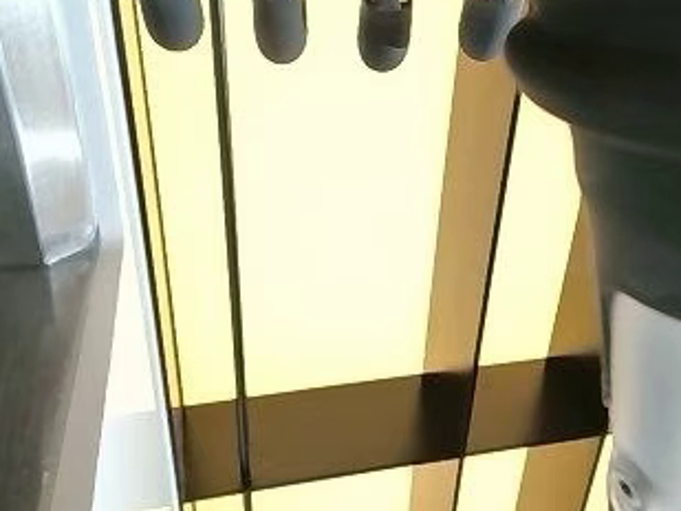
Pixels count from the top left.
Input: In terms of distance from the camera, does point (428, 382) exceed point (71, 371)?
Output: yes
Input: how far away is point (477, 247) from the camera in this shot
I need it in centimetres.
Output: about 84.1 centimetres
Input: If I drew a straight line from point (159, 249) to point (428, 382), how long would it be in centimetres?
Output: about 45.5 centimetres
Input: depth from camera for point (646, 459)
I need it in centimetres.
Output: about 8.1 centimetres
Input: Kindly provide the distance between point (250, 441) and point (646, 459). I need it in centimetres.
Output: about 95.0 centimetres
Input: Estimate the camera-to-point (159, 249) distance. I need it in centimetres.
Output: about 84.5 centimetres
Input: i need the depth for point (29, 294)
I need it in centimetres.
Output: about 40.7 centimetres
